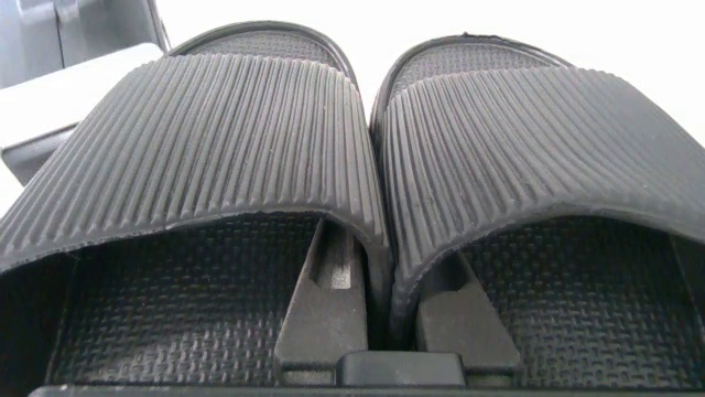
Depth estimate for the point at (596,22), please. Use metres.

Close to 0.335 m.

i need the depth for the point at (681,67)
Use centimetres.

31.1 cm.

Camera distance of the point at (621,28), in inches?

12.9 in from the camera.

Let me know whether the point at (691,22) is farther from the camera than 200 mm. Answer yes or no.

yes

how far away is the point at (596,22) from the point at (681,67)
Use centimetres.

8.1 cm

